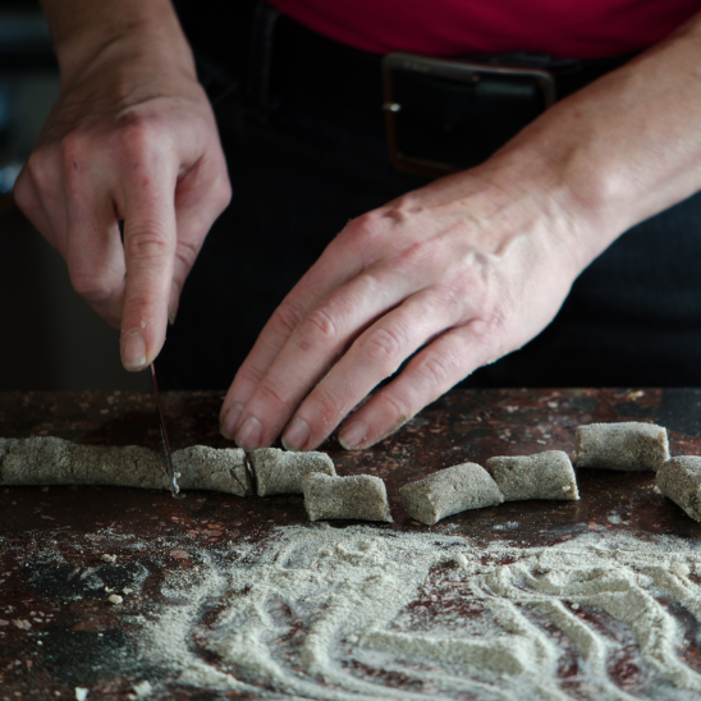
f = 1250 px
<question>How long is the dough at (450, 493) at its longest point?
A) 3.5 cm
B) 7.6 cm</question>
<answer>A)</answer>
<question>Compare the depth of the dough at (450, 493) and the metal belt buckle at (453, 101); which is closer to the camera?
A) the dough
B) the metal belt buckle</question>
<answer>A)</answer>
<question>How long is the metal belt buckle at (453, 101), measured along its longest visible side?
A) 5.5 cm
B) 3.7 cm
C) 11.9 cm
D) 8.1 cm</question>
<answer>D)</answer>
<question>Find the distance between the knife at (164, 435) and the camera.
A) 26.7 cm
B) 48.3 cm
C) 87.2 cm</question>
<answer>B)</answer>
